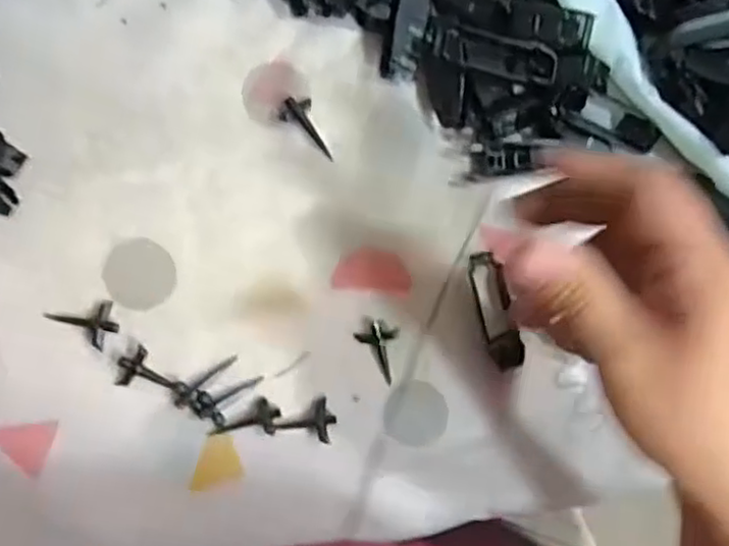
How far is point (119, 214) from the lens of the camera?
340mm

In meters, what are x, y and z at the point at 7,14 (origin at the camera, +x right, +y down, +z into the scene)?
(-0.154, -0.112, 0.345)

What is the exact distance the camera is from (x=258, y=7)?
350mm

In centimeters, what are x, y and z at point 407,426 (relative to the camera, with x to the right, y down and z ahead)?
(2.1, 7.4, 33.5)

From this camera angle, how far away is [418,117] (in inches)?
13.57

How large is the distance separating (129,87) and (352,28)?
105 mm

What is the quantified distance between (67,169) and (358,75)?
0.138 m

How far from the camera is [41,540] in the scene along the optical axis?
12.13 inches

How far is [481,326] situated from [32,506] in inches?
8.26

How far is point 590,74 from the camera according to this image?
1.072ft

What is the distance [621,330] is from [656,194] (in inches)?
1.74

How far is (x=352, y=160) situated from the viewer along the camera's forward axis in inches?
13.50

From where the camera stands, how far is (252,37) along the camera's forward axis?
349 mm

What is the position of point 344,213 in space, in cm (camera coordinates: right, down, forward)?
(-0.8, -2.7, 34.0)

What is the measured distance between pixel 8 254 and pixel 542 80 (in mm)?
250

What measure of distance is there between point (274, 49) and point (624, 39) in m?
0.164

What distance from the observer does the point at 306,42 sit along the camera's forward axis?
1.144 ft

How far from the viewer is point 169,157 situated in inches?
13.53
